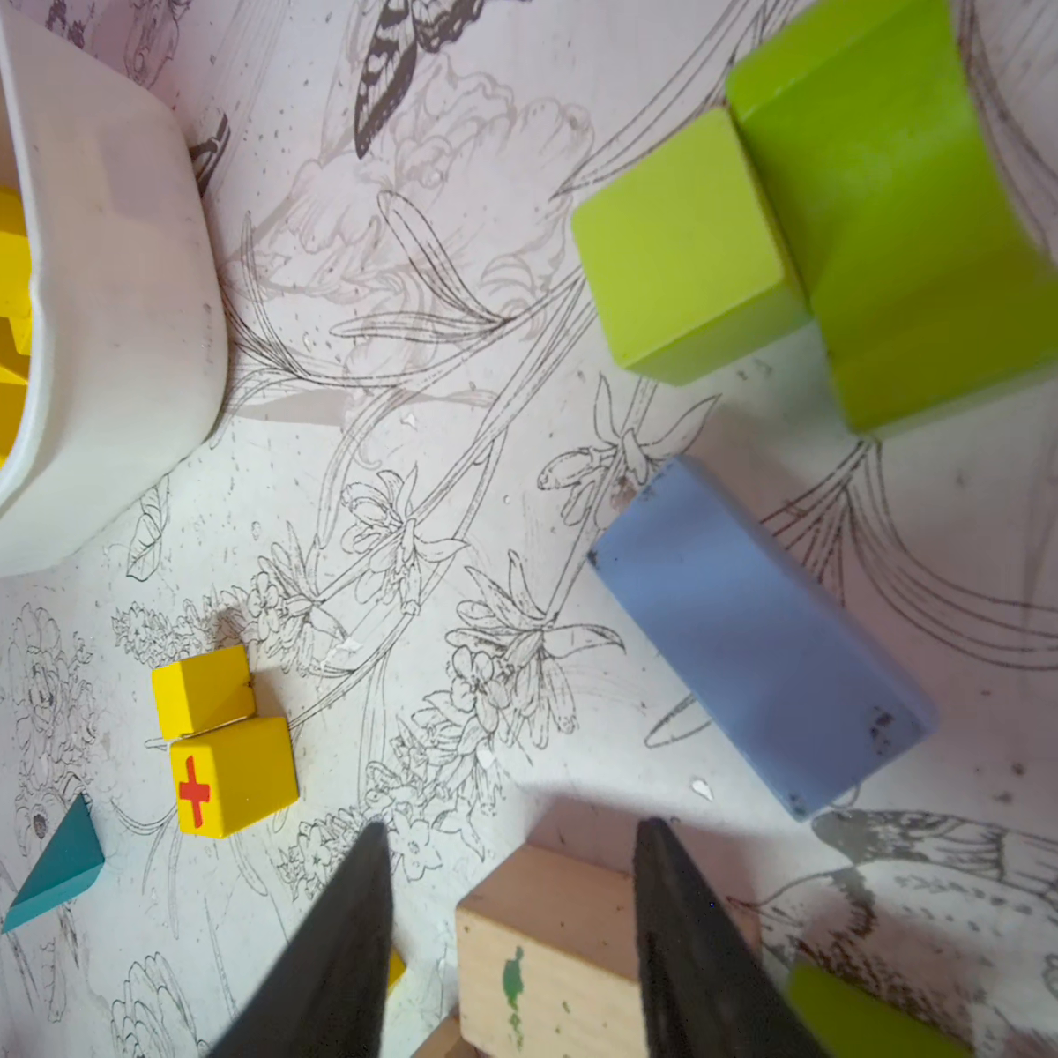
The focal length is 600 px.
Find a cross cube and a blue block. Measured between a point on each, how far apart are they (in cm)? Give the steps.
Cross cube: pixel (234, 773), depth ≈ 19.9 cm
Blue block: pixel (759, 632), depth ≈ 10.8 cm
Gap in the image plane ≈ 15.0 cm
Depth gap = 19.9 - 10.8 = 9.1 cm
Straight-line distance = sqrt(gap in the image plane^2 + depth gap^2) = sqrt(15.0^2 + 9.1^2) = 17.5 cm
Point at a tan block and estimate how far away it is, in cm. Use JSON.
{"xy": [548, 952], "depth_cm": 12.1}
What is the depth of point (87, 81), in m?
0.198
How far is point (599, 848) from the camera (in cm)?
14.7
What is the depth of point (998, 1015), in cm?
10.3
